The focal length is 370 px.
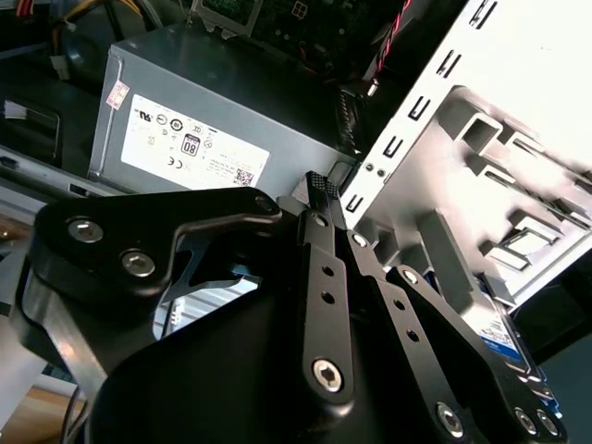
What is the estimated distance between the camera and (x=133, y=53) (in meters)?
0.180

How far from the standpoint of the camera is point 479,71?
1.055 feet

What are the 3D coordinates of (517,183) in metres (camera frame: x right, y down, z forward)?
(0.228, -0.037, 0.372)

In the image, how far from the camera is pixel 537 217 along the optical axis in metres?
0.392

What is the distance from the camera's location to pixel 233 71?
228mm

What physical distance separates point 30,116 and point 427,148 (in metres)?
0.319

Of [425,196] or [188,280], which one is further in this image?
[425,196]

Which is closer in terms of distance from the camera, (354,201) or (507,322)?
(354,201)

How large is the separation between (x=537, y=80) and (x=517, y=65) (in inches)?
1.01

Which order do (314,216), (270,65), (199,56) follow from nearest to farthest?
(314,216)
(199,56)
(270,65)

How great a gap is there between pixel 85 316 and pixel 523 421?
0.092 meters

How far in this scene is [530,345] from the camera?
5.646ft

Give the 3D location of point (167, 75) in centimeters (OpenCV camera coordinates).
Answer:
(-6.4, -7.3, 18.3)

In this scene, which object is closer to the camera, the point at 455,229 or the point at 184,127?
the point at 184,127

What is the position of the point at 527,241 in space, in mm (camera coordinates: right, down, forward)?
(257, 24, 400)

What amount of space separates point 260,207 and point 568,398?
204.6cm

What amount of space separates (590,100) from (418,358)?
378mm

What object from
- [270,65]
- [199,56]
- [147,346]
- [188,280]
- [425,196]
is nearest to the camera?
[147,346]

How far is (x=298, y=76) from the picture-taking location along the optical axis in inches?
11.40

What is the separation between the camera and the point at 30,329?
79 millimetres

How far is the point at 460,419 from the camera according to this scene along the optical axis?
0.067 metres

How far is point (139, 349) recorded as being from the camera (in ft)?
0.223

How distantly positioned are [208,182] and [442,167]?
252 mm
